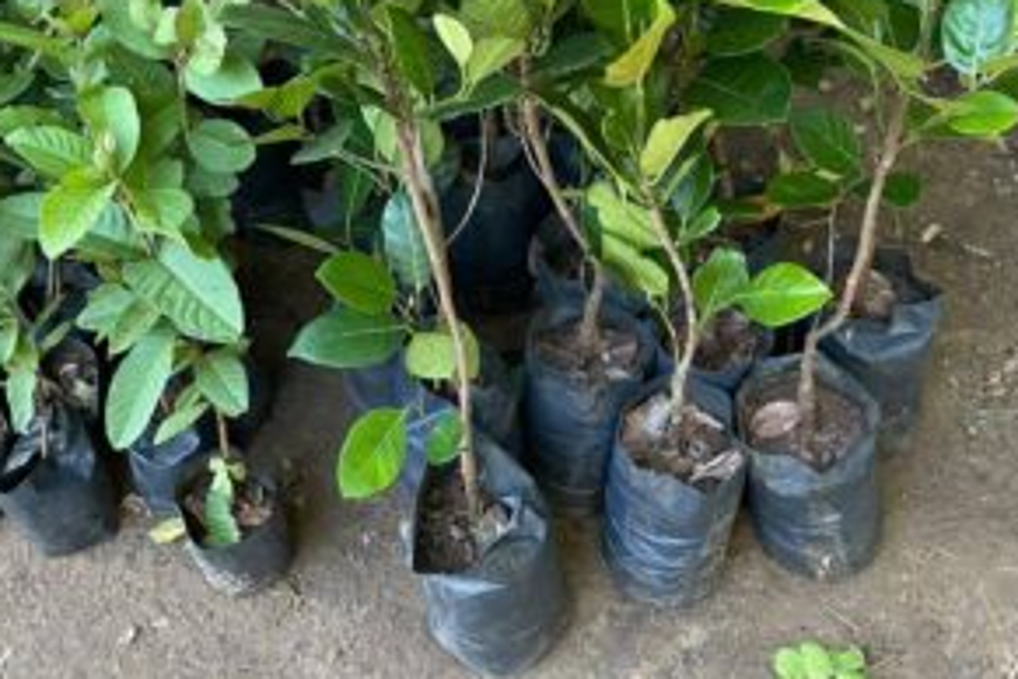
Prompt: Does the black polybag @ [498, 579] surpass 0.87 feet in width? (yes/no)
Response: No.

Prompt: Please work out how wide the potted sapling @ [680, 404] is.
Response: Approximately 0.5 feet.

Prompt: Find the depth of the plant stem @ [442, 288].
Response: Approximately 4.9 feet.

